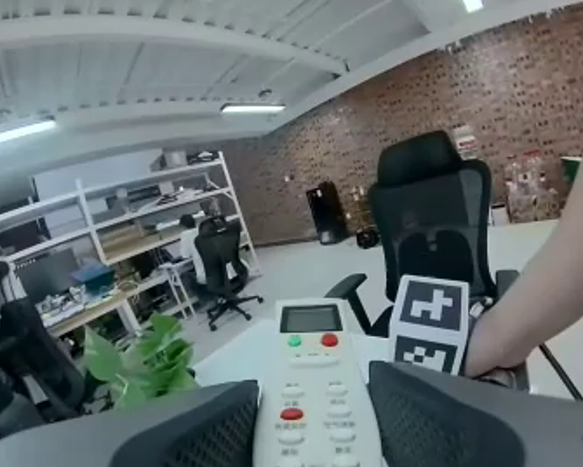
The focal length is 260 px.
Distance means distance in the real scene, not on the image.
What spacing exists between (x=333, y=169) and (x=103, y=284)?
380.7cm

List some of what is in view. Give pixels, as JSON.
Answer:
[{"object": "remote control", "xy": [310, 342]}]

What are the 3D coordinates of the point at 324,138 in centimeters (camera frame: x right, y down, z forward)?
(57.4, -169.2, 449.7)

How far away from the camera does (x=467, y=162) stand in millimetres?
841

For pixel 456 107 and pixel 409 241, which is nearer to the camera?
pixel 409 241

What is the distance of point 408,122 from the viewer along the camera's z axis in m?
3.467

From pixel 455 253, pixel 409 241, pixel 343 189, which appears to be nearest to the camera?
pixel 455 253

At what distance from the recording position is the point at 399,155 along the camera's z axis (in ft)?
3.300

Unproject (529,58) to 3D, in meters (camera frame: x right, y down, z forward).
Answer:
(2.885, -2.195, 2.143)

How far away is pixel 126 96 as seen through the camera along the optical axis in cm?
279.2

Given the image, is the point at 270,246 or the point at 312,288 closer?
the point at 312,288

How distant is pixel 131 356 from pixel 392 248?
101.6 centimetres

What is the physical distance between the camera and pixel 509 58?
2.316 metres

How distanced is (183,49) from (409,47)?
2960 mm

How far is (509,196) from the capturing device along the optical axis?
2666 millimetres

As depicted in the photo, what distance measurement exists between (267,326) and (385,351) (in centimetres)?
35.2

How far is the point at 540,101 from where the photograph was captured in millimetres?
2228

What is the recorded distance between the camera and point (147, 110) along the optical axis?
313.4 centimetres
